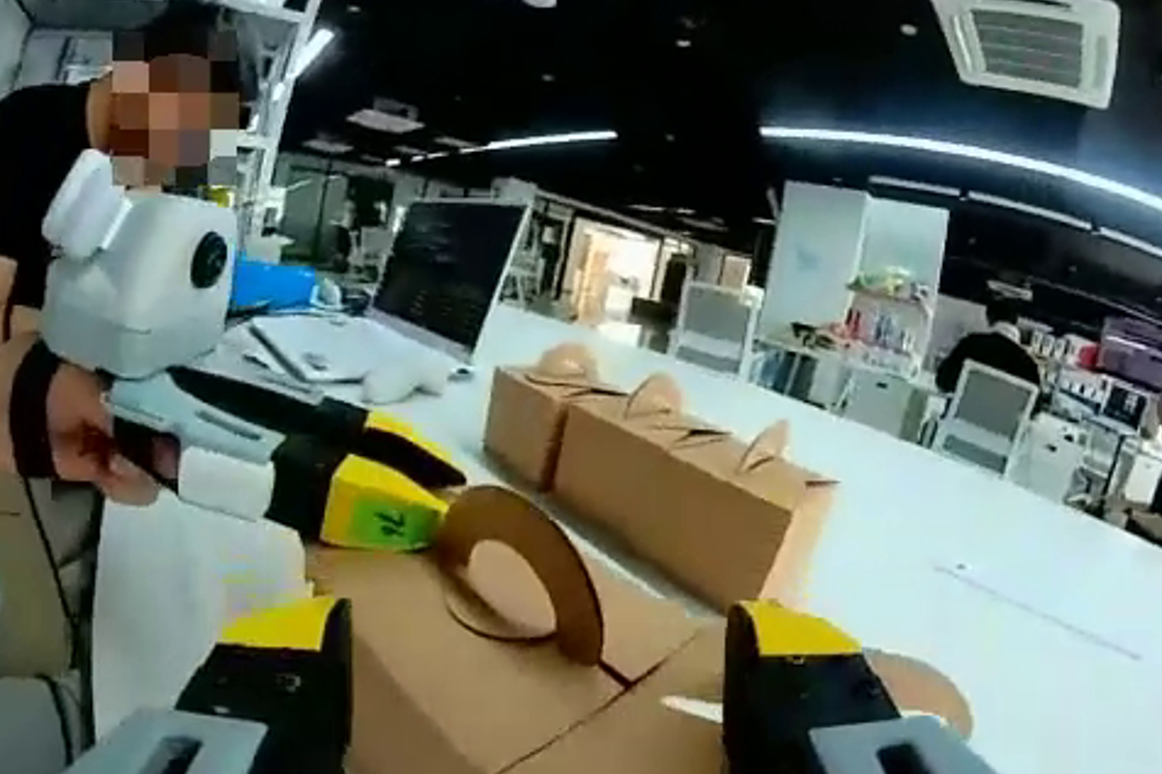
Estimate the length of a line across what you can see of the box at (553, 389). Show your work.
Actual size ≈ 12.9 cm
Edges: (496, 459), (587, 350)
Size in pixels = √((587 − 496)² + (459 − 350)²) = 142 px
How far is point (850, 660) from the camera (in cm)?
7.1
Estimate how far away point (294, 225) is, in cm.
535.8
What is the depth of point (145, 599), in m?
0.182
